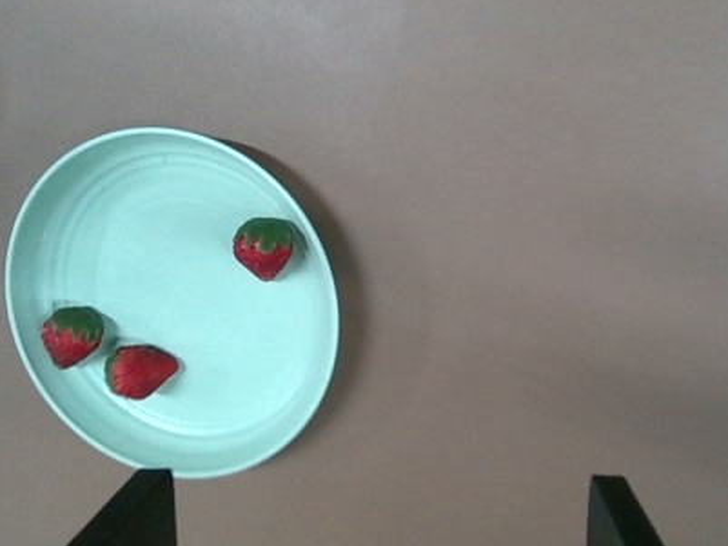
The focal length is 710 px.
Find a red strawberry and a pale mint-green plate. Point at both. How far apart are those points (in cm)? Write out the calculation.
Red strawberry: at (71, 331), depth ~ 39.6 cm
Pale mint-green plate: at (124, 231), depth ~ 40.5 cm
Gap in the image plane ~ 6.3 cm
Depth gap = 40.5 - 39.6 = 0.9 cm
Straight-line distance = sqrt(gap in the image plane**2 + depth gap**2) = sqrt(6.3**2 + 0.9**2) = 6.4 cm
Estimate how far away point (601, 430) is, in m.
0.380
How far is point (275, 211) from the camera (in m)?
0.382
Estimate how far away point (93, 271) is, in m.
0.412
